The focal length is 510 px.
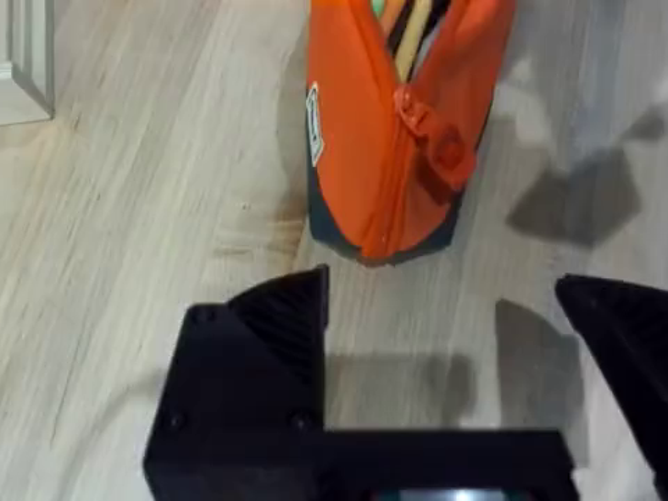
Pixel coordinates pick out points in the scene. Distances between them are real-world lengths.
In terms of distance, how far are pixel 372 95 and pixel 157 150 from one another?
0.486ft

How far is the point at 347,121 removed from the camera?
228 mm

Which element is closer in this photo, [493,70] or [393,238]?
[393,238]

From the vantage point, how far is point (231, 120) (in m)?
0.302

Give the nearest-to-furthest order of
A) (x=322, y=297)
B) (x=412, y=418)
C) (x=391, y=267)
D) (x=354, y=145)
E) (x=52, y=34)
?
1. (x=322, y=297)
2. (x=354, y=145)
3. (x=412, y=418)
4. (x=391, y=267)
5. (x=52, y=34)

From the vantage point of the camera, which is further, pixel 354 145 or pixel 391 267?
pixel 391 267

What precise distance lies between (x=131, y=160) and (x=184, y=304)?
0.092 m

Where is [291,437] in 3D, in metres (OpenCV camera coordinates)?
(-0.009, 0.042, 0.113)

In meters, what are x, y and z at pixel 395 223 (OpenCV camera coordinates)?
(0.028, -0.012, 0.231)

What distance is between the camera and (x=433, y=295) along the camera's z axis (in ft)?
0.908

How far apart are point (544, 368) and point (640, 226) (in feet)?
0.334

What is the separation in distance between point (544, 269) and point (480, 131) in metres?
0.084

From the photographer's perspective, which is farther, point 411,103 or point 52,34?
point 52,34

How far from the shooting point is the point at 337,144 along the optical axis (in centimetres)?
23.9

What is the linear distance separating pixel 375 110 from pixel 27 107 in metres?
0.207

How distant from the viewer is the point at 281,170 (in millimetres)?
294

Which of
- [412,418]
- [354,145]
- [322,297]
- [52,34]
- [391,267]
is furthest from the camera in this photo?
[52,34]

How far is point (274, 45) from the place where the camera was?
317 millimetres

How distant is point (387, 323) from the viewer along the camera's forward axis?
272 mm

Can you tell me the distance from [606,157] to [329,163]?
172 mm

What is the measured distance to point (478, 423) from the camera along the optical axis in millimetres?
259

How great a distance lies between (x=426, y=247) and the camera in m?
0.274

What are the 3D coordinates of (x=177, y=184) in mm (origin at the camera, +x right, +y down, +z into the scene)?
(-90, -38, 290)
